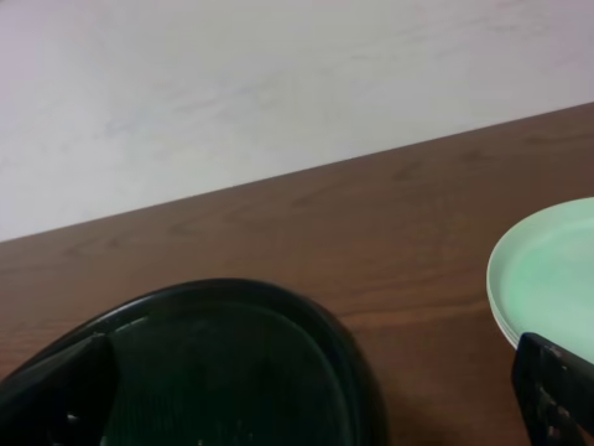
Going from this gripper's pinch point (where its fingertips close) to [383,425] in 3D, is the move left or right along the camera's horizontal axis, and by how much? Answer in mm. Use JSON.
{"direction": "right", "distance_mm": 51}

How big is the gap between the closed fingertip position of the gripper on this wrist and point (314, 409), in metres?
0.196

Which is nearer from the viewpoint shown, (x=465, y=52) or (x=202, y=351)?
(x=202, y=351)

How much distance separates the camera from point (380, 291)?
349mm

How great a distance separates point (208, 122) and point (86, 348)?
560 millimetres

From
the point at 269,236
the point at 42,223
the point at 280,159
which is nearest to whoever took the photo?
the point at 269,236

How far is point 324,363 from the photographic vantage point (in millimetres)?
296

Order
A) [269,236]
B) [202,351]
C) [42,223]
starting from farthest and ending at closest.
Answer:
[42,223]
[269,236]
[202,351]

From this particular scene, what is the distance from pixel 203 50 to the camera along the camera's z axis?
0.554m

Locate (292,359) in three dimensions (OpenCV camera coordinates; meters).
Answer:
(-0.003, 0.105, 0.310)

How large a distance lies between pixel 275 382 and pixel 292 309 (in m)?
0.067

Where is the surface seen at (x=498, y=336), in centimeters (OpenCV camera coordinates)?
(14.0, 7.9, 27.5)

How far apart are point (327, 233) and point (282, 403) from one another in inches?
8.27

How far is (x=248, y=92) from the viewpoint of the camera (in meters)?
0.576

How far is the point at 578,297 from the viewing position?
0.269m

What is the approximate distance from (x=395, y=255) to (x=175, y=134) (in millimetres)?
409

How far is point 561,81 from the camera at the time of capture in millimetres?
512

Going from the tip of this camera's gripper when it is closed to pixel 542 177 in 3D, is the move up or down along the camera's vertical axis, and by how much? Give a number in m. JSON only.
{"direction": "up", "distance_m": 0.082}

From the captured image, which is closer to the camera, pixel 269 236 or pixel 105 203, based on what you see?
pixel 269 236

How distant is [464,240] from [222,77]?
1.305 ft

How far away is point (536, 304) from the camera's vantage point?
0.900 ft

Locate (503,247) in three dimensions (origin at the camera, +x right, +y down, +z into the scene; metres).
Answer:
(0.156, 0.018, 0.297)

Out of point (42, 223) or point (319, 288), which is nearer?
point (319, 288)

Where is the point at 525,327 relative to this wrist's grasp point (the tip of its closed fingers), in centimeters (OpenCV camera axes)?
(14.8, 3.4, 16.4)

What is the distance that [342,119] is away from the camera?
0.578 metres

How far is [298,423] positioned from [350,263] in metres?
0.167

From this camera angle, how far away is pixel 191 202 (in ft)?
2.150
